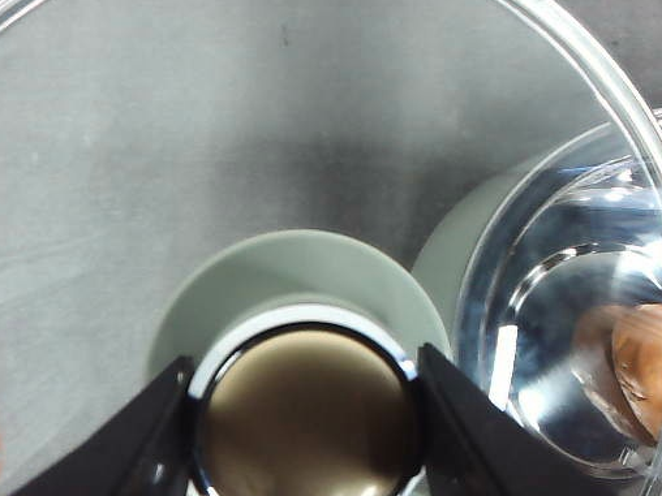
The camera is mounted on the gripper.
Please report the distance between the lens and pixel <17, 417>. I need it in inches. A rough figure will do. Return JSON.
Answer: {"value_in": 15}
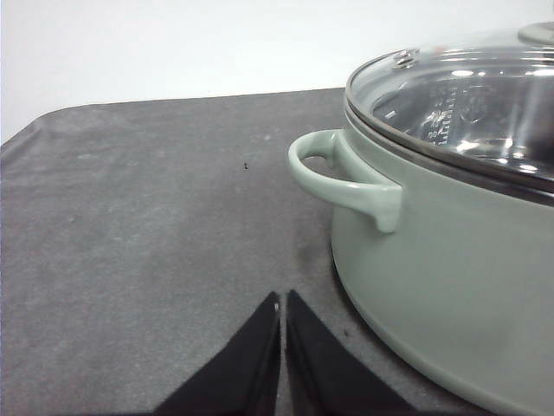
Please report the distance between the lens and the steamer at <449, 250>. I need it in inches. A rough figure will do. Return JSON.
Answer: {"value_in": 7}
